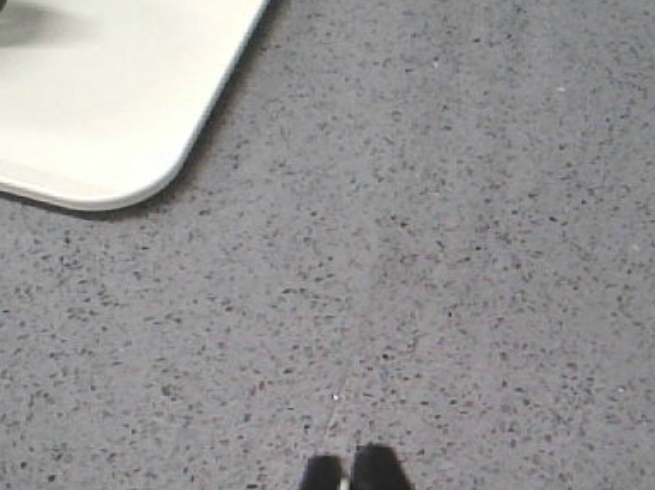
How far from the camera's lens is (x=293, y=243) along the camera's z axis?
0.328m

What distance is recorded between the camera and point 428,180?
35.2cm

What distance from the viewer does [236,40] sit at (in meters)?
0.383

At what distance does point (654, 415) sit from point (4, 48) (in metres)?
0.314

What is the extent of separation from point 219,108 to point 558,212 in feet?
0.498

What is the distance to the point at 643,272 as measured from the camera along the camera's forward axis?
326 mm

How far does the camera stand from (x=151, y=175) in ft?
1.104

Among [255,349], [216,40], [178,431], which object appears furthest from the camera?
[216,40]

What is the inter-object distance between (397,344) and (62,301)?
4.82 inches

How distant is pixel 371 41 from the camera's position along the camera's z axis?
406mm

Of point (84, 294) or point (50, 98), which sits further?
point (50, 98)

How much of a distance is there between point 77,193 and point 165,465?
0.116m

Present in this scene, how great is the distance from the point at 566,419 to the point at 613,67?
0.192 meters

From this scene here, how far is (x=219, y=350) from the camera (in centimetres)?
29.7

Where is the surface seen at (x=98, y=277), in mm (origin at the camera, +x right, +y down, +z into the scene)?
(-85, 12, 315)

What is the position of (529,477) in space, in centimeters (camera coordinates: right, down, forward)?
(6.6, 7.6, 27.2)

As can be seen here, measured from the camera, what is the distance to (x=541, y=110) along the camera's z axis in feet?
1.251

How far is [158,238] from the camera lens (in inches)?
12.89

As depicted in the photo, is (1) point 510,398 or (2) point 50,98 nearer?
(1) point 510,398

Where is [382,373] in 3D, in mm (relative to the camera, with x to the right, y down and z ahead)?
(19, 45, 294)

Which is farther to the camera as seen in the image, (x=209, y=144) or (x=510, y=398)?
(x=209, y=144)

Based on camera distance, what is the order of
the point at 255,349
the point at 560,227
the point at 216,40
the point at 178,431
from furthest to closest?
the point at 216,40 > the point at 560,227 > the point at 255,349 > the point at 178,431

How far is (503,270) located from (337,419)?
0.091m
